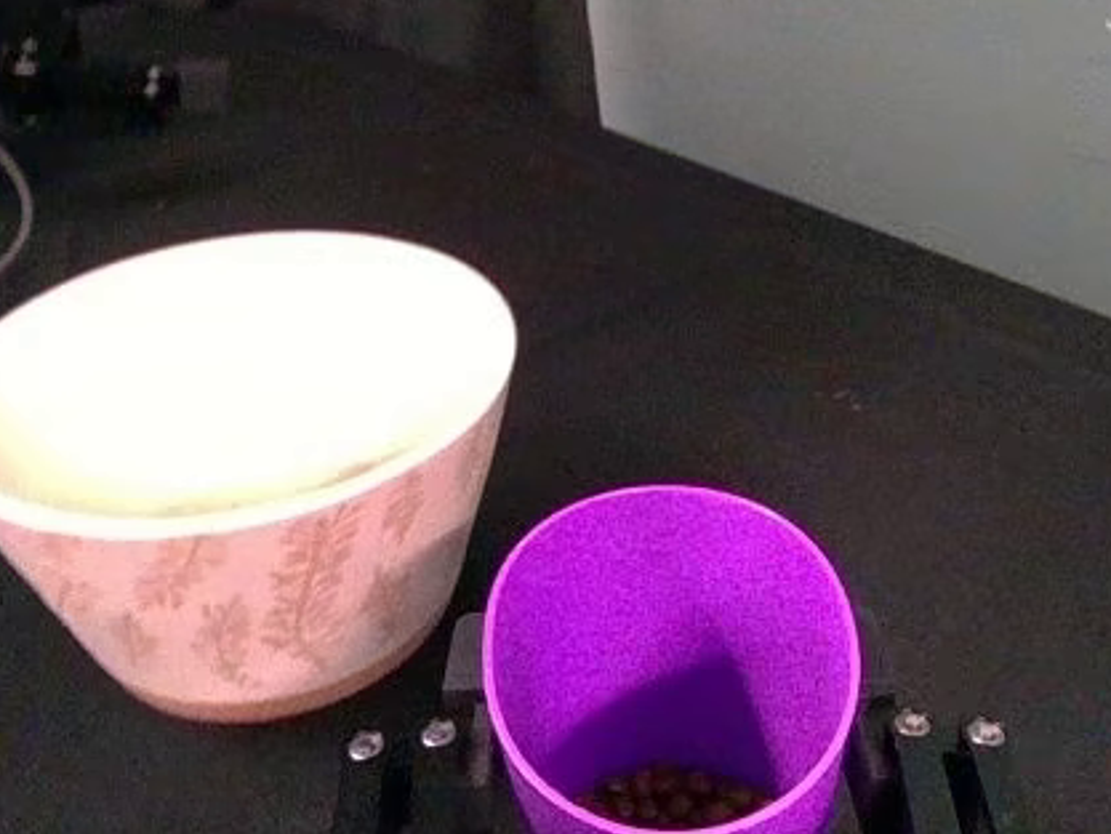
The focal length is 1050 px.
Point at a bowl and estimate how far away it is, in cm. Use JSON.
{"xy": [225, 443], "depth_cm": 30.9}
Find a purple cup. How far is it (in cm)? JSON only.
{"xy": [667, 622], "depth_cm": 16.9}
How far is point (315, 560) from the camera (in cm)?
20.9
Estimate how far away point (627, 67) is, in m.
1.016
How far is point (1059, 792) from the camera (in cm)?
23.0
